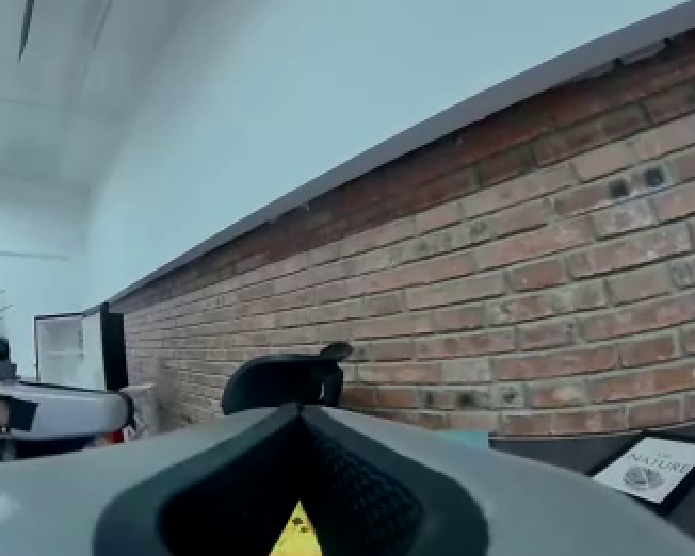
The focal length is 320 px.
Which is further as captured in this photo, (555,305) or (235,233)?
(235,233)

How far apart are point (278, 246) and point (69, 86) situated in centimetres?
243.6

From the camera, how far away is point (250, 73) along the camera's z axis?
3.155ft

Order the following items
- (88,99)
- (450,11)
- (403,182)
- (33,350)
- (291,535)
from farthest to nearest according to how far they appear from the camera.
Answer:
(33,350) > (88,99) > (403,182) > (450,11) > (291,535)

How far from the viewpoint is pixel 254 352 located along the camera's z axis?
1143mm

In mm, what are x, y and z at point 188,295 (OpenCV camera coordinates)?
(-792, 95, 1501)

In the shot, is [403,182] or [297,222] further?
[297,222]

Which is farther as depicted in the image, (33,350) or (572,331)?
(33,350)

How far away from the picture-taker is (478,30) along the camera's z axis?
1.671ft

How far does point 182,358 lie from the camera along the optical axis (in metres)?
1.545

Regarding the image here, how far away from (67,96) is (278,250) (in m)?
2.538

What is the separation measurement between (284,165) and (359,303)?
0.432 m

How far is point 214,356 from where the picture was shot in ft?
4.383

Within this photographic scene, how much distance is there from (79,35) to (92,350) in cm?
206.0

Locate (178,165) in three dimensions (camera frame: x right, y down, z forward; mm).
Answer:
(-783, -526, 1320)

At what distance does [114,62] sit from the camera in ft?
5.494

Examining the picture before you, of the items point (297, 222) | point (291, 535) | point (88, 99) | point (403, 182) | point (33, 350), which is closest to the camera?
point (291, 535)

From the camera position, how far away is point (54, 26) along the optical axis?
3.959 ft

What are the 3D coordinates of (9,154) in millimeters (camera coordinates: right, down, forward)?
(-3459, -1242, 2125)

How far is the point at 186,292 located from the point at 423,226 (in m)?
1.274

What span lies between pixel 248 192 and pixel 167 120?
1001mm

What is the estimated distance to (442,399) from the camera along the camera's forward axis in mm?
714

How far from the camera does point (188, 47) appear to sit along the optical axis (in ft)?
4.454
